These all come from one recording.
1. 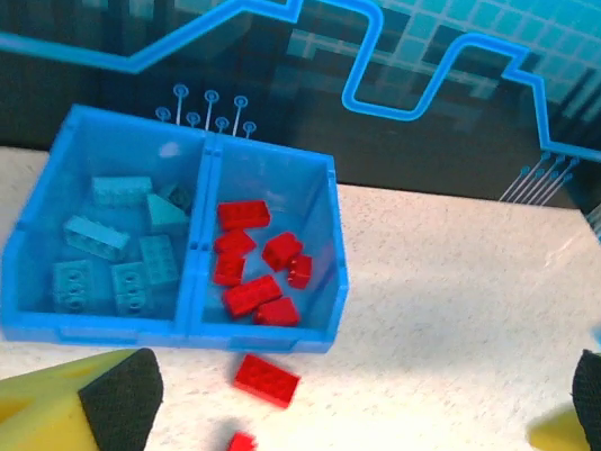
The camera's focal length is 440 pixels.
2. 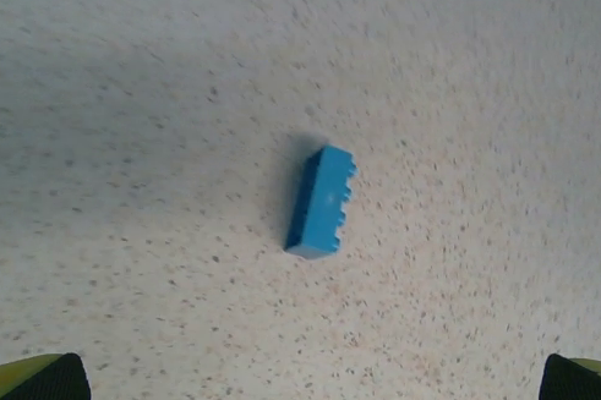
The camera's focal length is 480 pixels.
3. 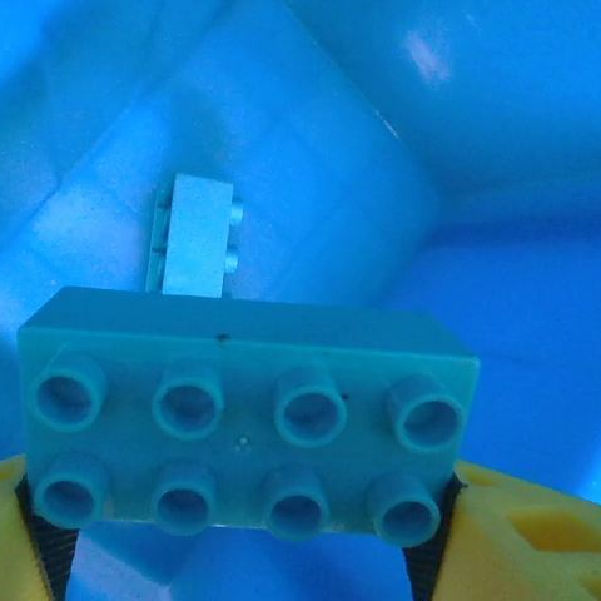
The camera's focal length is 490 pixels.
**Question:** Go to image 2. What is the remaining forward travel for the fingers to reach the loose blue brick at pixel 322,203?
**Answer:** 17.8 cm

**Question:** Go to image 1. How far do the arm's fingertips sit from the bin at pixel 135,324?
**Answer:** 38.9 cm

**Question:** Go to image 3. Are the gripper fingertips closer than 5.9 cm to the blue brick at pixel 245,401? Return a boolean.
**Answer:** true

